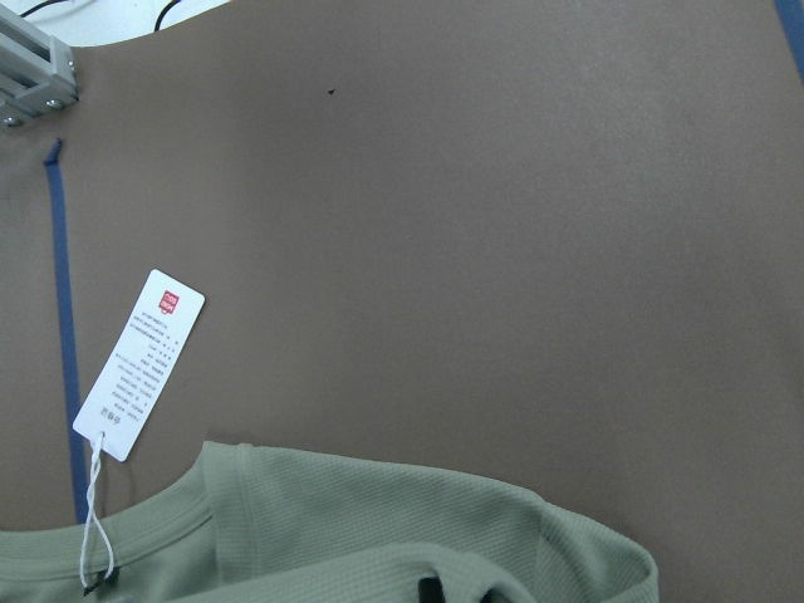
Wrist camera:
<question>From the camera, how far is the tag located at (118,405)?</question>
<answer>32.2 centimeters</answer>
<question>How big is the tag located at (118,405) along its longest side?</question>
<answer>9.2 centimeters</answer>
